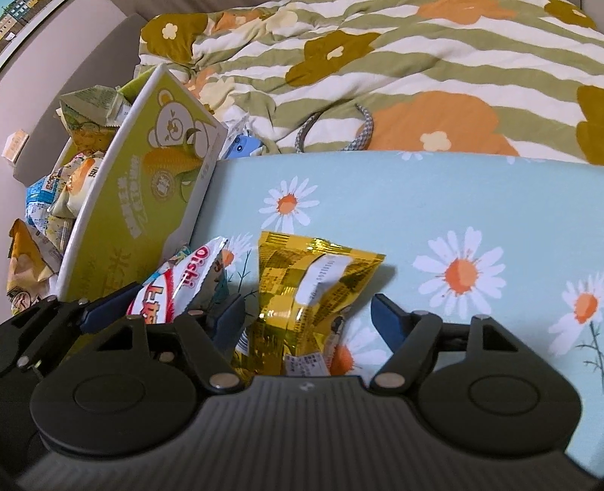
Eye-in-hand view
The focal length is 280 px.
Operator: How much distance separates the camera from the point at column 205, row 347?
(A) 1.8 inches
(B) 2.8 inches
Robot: (B)
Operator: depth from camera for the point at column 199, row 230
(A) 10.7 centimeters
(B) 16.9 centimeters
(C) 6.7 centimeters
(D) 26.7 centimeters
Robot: (D)
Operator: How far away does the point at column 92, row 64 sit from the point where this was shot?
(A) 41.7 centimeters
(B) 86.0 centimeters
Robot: (B)
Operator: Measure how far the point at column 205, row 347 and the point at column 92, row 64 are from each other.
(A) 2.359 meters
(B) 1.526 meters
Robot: (B)
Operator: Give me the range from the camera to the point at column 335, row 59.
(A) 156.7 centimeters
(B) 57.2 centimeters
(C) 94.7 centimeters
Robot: (B)
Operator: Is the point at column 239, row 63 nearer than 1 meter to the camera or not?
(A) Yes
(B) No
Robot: (A)
